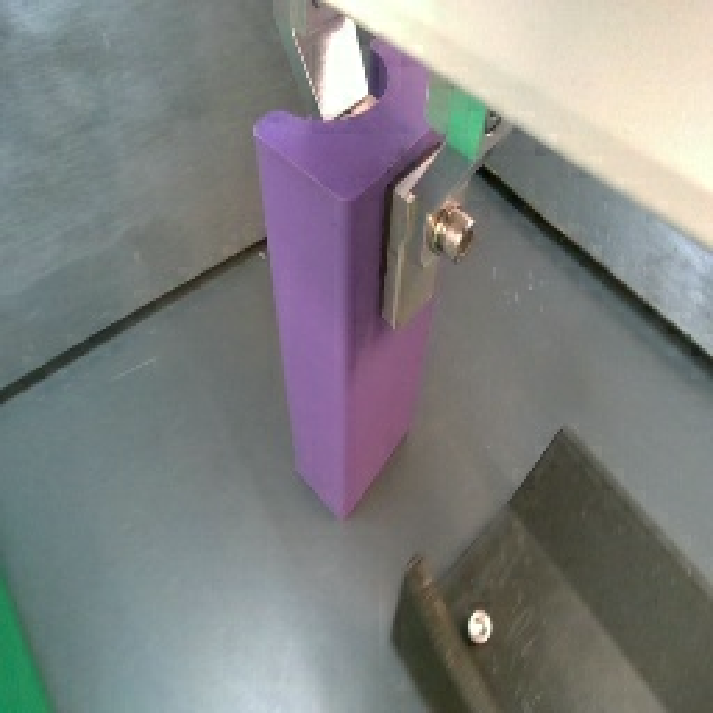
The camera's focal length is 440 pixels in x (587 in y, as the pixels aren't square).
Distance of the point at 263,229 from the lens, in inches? 12.4 in
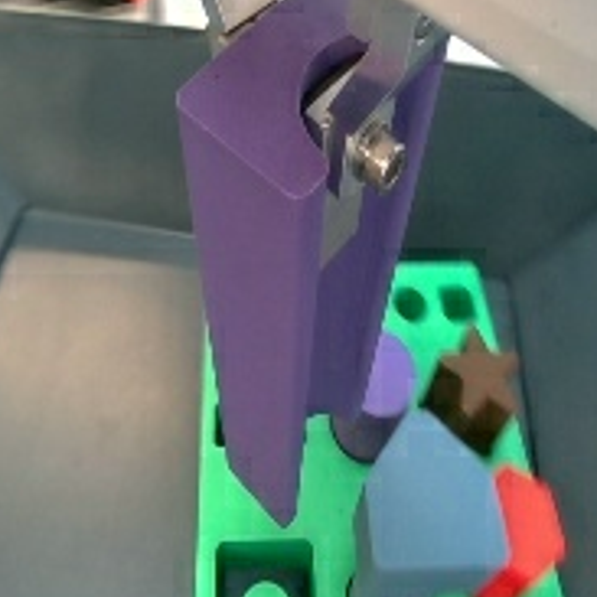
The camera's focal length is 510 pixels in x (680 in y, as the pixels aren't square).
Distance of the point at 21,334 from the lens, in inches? 17.4 in
